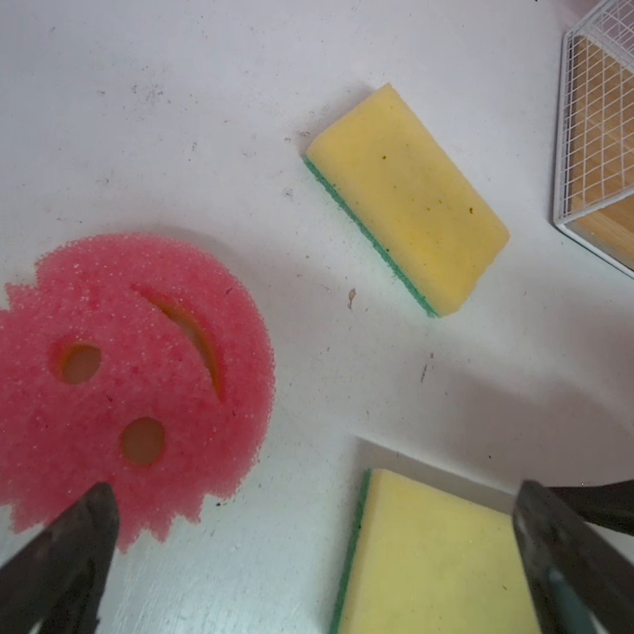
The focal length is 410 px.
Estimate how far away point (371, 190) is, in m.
0.22
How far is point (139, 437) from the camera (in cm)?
13.9
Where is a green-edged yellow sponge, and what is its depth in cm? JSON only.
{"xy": [435, 582], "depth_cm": 17.6}
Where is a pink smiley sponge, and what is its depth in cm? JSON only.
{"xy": [153, 422], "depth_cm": 14.2}
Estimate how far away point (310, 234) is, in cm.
22.2
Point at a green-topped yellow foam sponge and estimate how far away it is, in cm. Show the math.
Pixel: (378, 160)
Edges: (342, 117), (477, 282)
Size in pixels = √((477 − 342)² + (282 − 117)²) = 213 px
True size ≈ 11.3 cm
Distance from the camera = focal length × true size ÷ size in pixels = 410 × 11.3 ÷ 213 = 21.8 cm
